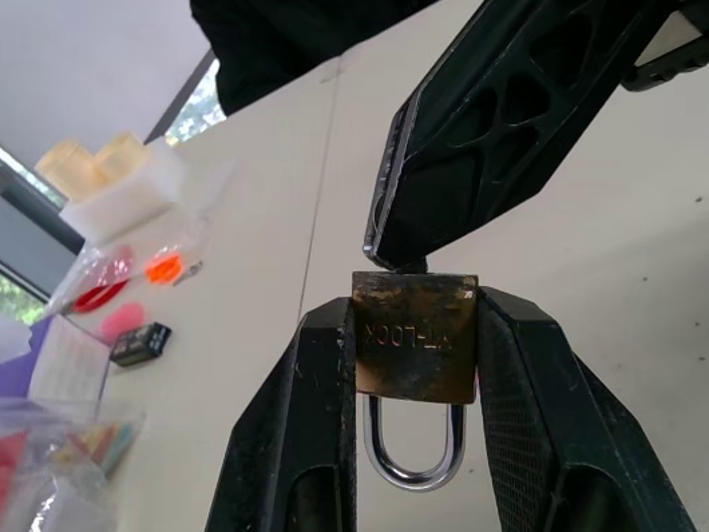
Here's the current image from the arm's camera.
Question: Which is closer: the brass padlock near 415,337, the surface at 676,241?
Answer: Should be the brass padlock near 415,337.

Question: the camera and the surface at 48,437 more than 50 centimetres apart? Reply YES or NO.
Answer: NO

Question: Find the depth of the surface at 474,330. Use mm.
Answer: I'd estimate 95 millimetres.

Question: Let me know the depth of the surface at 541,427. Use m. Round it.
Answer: The camera is 0.06 metres from the surface at 541,427.

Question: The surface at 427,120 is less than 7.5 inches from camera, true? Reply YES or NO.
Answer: YES

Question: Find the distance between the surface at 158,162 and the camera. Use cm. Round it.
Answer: Roughly 64 centimetres from the viewpoint.

